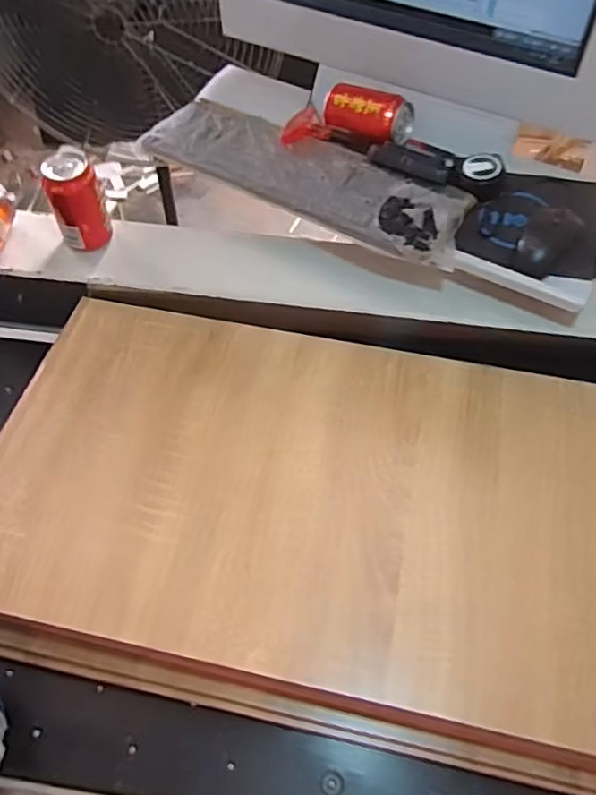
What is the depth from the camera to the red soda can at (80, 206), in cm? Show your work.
Edge pixels: (58, 150), (92, 251)
Actual size across the line of sight: about 13.6 cm
Size in the image = sqrt((92 - 58)^2 + (251 - 150)^2) = 107 px
Focal length: about 630 px
Distance = focal length * actual size / size in the image = 630 * 13.6 / 107 = 80.1 cm
